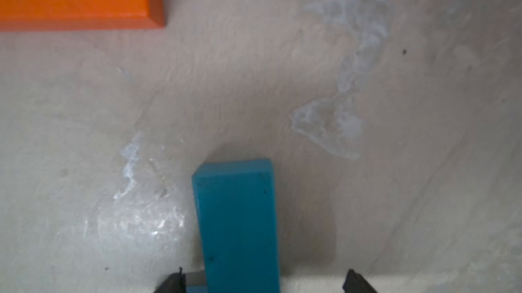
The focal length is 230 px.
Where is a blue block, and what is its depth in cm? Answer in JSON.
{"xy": [233, 186], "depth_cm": 8.2}
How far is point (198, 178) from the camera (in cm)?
8.1
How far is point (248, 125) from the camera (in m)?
0.09
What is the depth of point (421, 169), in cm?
10.1
